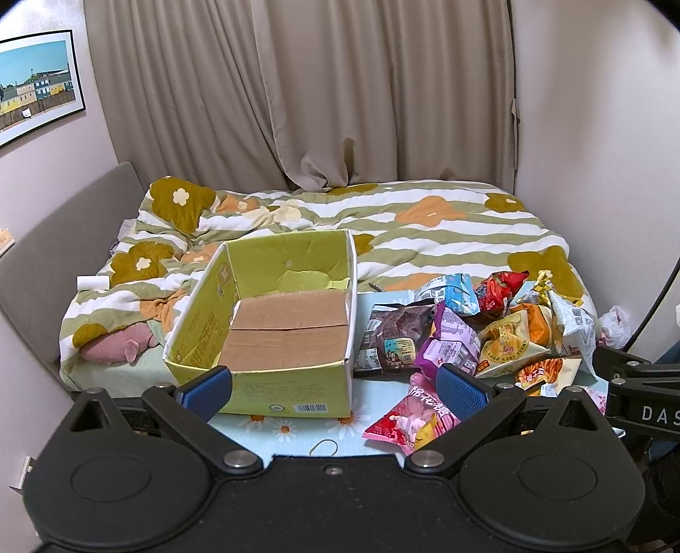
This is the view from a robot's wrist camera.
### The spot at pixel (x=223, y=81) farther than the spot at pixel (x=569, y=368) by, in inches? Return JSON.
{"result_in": 33.4}

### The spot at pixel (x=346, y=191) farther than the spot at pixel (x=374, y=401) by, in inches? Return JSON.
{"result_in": 38.9}

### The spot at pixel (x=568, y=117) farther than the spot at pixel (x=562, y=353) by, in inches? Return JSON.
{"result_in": 18.7}

